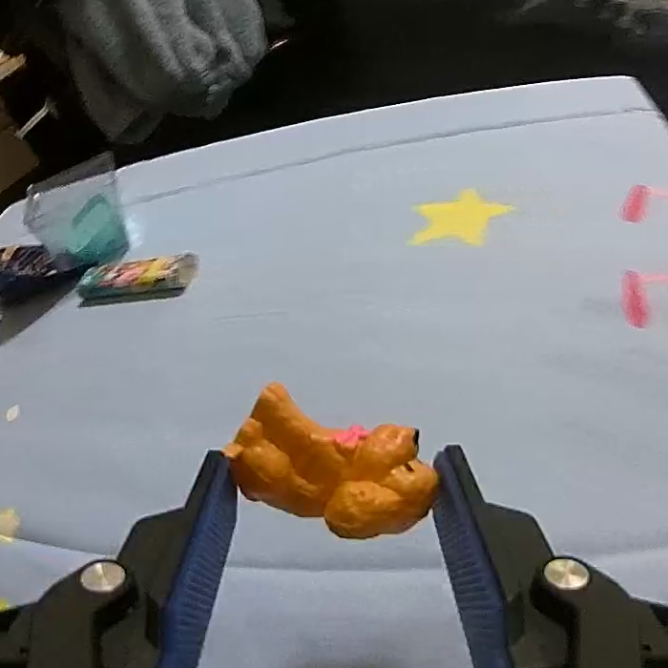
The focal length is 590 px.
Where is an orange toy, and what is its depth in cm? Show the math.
Pixel: (336, 469)
Edge pixels: (235, 435), (432, 501)
Size in the image = sqrt((432 - 235)**2 + (501 - 435)**2) = 208 px
Real size ~ 4.1 cm
Depth = focal length * real size / size in the image = 590 * 4.1 / 208 = 11.6 cm
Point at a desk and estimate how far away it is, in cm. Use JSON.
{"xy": [527, 350], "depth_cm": 21.0}
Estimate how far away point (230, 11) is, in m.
0.745
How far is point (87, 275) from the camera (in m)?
0.334
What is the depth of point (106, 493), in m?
0.221
